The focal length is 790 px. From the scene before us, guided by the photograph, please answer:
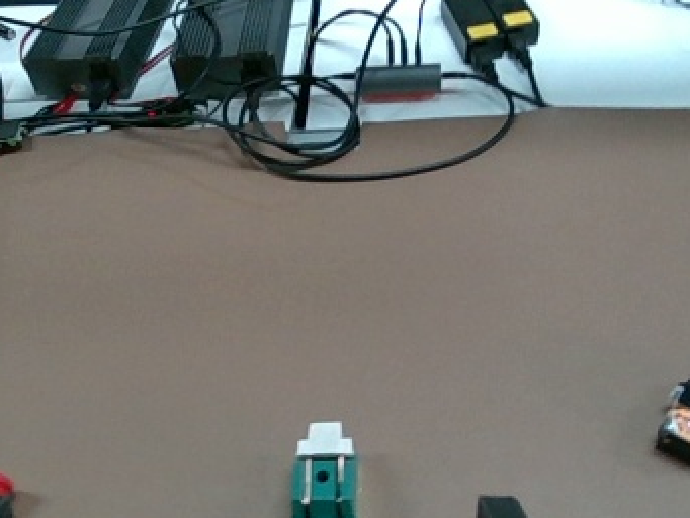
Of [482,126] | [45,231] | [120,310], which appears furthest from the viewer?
[482,126]

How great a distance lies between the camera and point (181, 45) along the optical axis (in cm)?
88.3

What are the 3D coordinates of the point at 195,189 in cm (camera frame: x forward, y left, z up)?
(79.8, 15.4, 7.1)

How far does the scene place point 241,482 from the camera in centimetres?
57.9

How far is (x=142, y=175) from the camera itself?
32.23 inches

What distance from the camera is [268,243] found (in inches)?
29.11

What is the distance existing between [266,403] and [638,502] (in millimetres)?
280

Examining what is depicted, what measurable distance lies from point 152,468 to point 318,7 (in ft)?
2.161

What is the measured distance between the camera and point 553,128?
2.672 feet

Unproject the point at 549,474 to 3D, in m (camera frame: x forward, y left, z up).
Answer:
(0.567, -0.145, -0.154)

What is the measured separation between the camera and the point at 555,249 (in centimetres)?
70.6

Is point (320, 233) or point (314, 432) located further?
point (320, 233)

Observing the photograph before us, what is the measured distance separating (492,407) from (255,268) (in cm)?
25.0

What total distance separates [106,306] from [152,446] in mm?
157

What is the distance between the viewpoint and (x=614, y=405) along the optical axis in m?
0.599

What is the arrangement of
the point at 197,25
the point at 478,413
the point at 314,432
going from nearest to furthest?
the point at 314,432 < the point at 478,413 < the point at 197,25

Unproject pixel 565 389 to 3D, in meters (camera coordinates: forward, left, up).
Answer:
(0.612, -0.169, -0.101)

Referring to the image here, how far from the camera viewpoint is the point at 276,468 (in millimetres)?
585

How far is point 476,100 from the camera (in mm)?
858

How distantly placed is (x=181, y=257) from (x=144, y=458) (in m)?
0.207

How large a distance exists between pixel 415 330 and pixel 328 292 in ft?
0.284

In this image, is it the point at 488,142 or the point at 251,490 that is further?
the point at 488,142

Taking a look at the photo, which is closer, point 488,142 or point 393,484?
point 393,484
